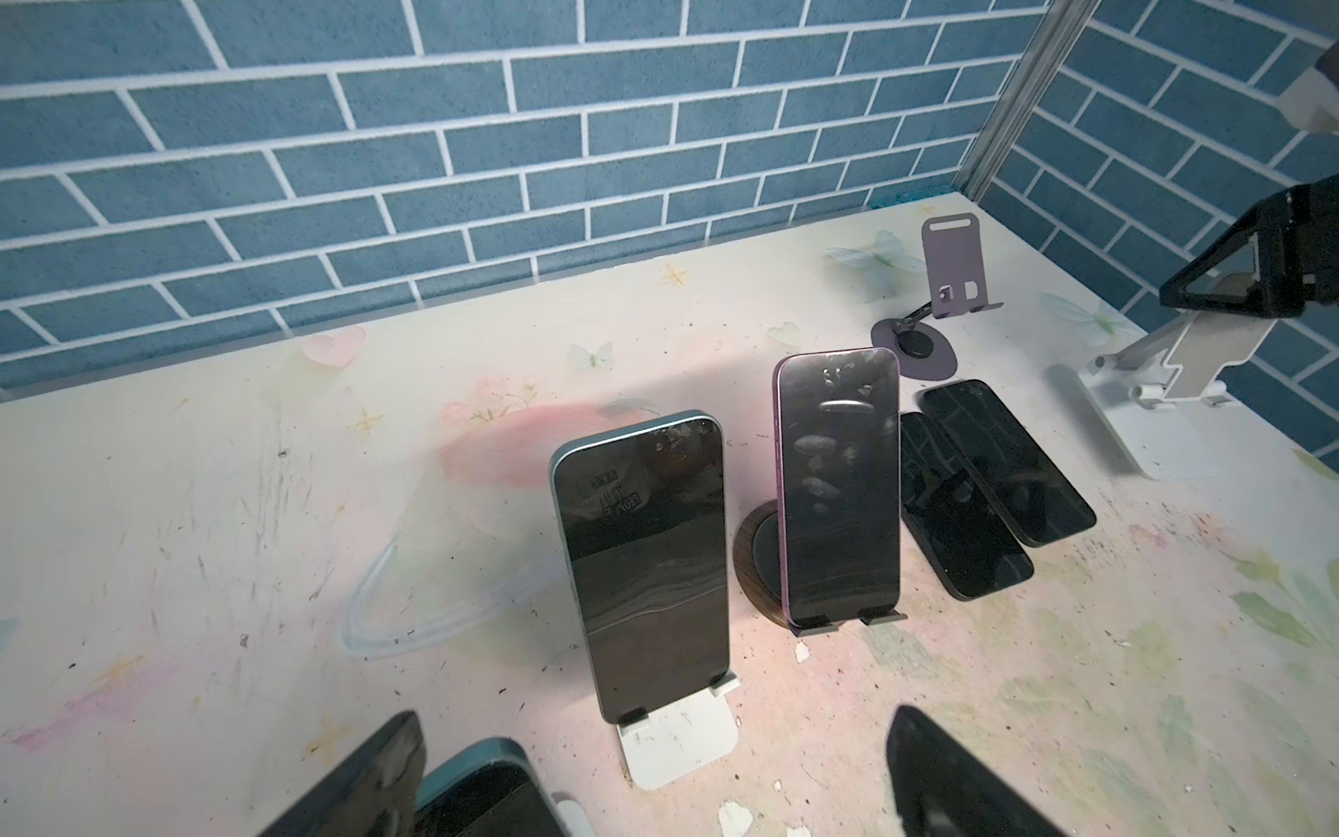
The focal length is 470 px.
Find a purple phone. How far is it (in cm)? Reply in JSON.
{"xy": [834, 390], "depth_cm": 25.2}
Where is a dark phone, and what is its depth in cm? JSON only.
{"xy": [1039, 503], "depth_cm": 37.2}
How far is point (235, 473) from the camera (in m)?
0.343
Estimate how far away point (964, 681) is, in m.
0.301
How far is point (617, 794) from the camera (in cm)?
25.5
